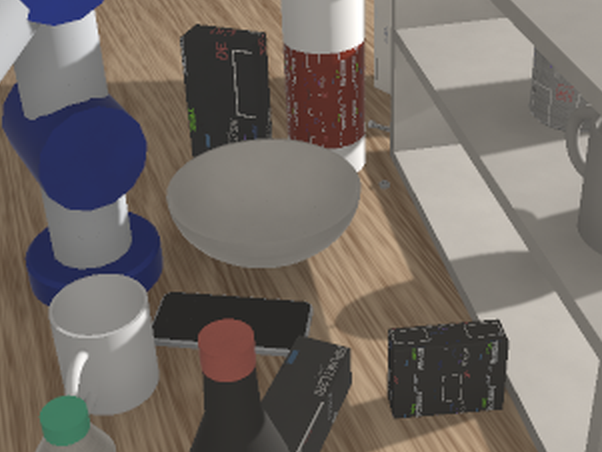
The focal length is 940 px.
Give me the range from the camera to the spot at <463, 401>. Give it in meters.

0.764 m

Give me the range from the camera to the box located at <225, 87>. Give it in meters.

0.998 m

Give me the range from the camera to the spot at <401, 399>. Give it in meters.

0.756 m

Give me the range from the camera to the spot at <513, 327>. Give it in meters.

0.831 m

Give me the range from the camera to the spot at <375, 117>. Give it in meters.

1.175 m

